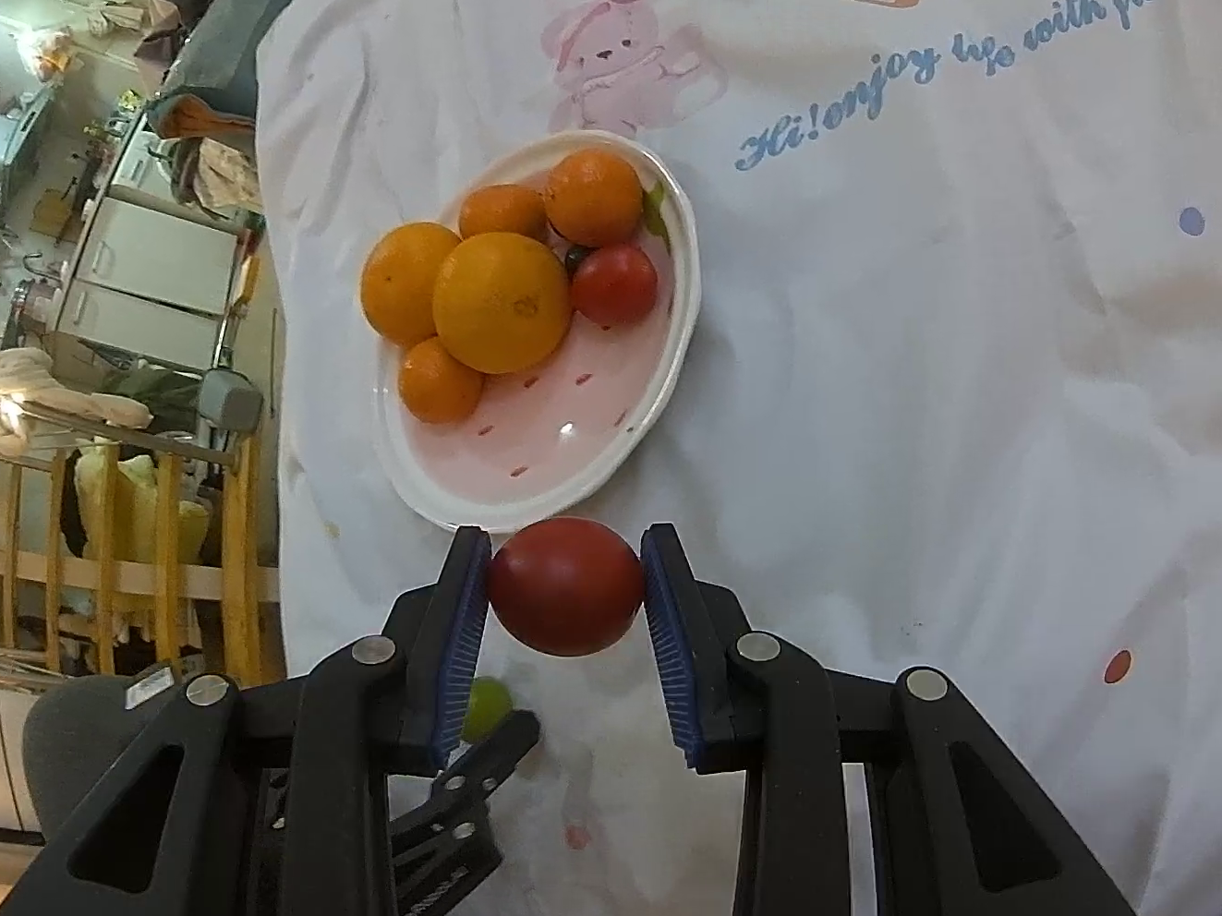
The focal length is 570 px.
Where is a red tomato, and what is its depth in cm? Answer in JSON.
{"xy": [565, 585], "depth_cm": 10.8}
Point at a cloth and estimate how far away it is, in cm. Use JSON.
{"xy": [996, 411], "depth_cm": 13.3}
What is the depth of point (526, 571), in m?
0.111
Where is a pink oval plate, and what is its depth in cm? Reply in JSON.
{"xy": [550, 431], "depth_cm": 25.4}
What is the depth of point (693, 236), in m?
0.200
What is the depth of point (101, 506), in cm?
133.9
